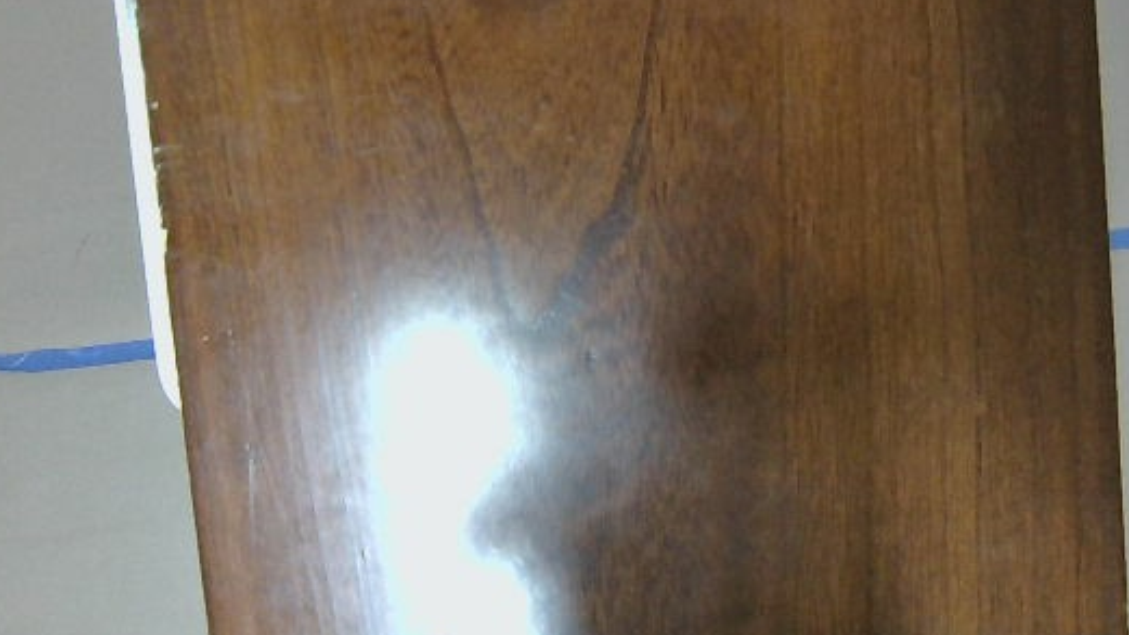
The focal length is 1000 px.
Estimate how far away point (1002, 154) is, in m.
0.274
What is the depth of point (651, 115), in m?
0.275
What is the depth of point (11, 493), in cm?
50.4
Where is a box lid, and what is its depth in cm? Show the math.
Location: (620, 258)
Edges: (167, 272), (1104, 212)
Span in the image = sqrt((1104 - 167)^2 + (272 - 212)^2) = 939 px
Real span ≈ 25.9 cm
Distance from the camera = focal length * real span / span in the image = 1000 * 25.9 / 939 = 27.6 cm
